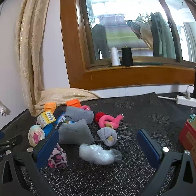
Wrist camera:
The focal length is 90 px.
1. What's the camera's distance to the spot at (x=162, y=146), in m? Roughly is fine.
0.16 metres
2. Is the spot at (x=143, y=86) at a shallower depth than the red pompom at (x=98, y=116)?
no
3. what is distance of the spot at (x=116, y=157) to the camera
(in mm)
154 millimetres
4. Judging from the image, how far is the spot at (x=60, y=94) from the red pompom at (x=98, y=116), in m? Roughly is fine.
0.31 metres
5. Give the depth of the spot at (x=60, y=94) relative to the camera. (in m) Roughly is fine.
0.50 metres
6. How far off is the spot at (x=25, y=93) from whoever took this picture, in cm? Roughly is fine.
35 centimetres
